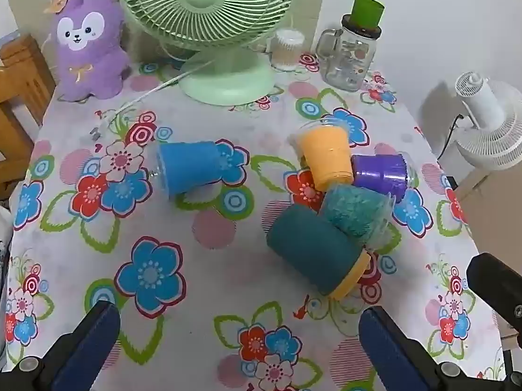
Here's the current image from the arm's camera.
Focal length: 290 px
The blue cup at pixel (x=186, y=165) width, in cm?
7.3cm
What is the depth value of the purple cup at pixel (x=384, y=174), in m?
0.330m
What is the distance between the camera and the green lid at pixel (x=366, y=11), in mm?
340mm
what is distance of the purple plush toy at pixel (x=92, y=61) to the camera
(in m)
0.380m
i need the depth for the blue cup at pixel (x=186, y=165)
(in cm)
31.7cm
